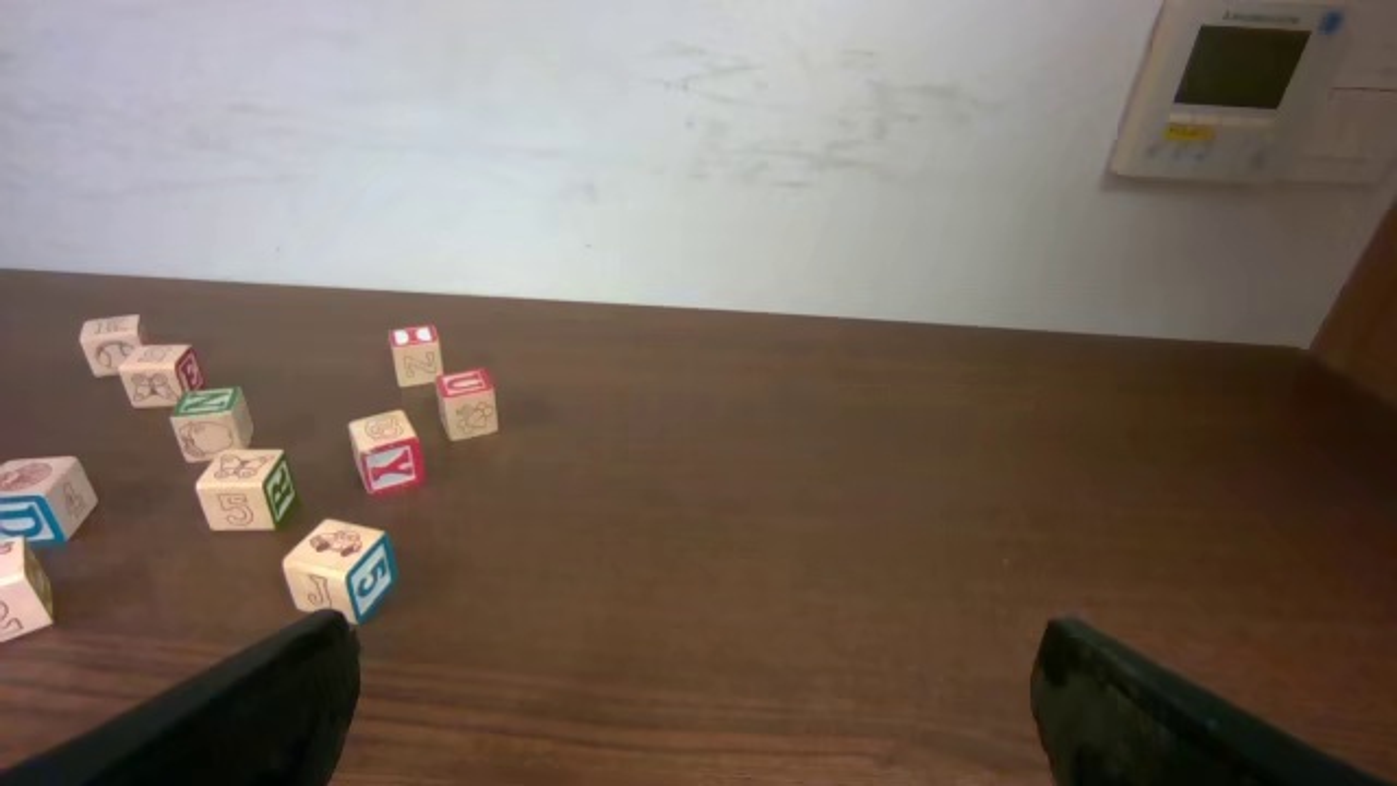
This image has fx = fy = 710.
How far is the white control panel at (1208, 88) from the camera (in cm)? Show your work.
Real size: about 14.1 cm
Endpoints: (1136, 86), (1326, 93)
Apparent size = sqrt((1326 - 1136)^2 + (93 - 86)^2) = 190 px
Depth = focal length * real size / apparent size = 710 * 14.1 / 190 = 52.7 cm
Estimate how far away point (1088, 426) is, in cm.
50.0
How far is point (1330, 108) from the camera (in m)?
0.524
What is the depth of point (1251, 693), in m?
0.306
